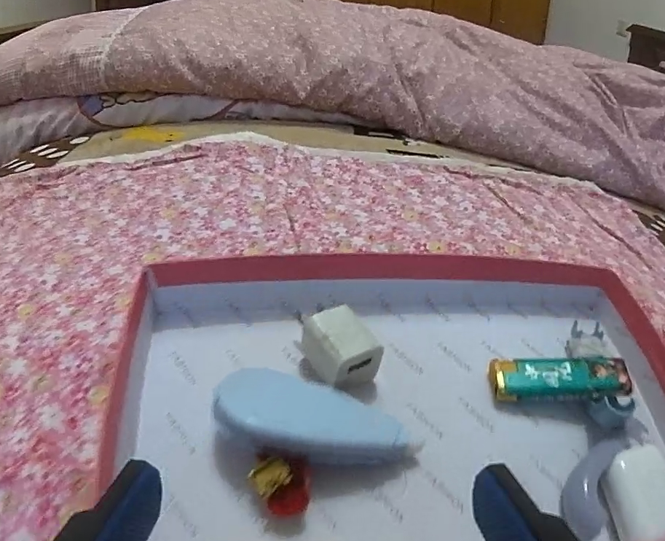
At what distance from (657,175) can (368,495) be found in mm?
699

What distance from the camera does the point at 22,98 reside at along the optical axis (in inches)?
23.26

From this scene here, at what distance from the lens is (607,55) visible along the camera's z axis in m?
1.919

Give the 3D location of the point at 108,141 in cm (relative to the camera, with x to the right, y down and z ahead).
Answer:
(-30.9, -19.4, 55.7)

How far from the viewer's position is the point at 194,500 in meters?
0.148

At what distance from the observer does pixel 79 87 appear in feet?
1.904

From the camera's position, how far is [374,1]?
7.709 ft

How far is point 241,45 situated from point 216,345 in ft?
1.793

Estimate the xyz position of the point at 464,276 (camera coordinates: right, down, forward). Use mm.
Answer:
(73, 2, 243)

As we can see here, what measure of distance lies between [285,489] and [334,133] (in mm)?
552

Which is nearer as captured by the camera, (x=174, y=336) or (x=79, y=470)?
(x=79, y=470)

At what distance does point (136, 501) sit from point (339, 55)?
2.108ft

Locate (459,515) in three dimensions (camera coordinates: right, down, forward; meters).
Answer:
(0.053, 0.096, 0.155)

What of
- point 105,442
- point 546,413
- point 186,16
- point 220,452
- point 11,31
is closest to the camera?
point 105,442

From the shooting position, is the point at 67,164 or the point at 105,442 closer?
the point at 105,442

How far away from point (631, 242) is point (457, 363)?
1.120 feet

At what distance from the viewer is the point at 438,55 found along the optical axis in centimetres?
64.9

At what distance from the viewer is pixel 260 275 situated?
8.68 inches

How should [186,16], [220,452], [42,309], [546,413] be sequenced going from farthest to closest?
[186,16]
[42,309]
[546,413]
[220,452]

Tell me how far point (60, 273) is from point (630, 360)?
0.366 meters

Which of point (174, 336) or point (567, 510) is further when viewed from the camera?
point (174, 336)

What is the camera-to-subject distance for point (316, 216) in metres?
0.342

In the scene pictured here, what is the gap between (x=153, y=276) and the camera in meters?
0.207
